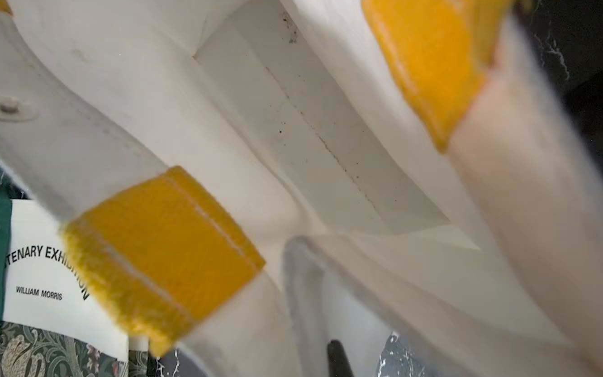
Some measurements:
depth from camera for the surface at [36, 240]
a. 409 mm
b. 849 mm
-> a.
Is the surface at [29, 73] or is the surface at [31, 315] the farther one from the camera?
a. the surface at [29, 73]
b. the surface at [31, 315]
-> b.
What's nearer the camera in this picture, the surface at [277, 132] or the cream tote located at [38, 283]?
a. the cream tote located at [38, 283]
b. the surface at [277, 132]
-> b.
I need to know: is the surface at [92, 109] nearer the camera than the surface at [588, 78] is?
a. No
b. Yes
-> b.
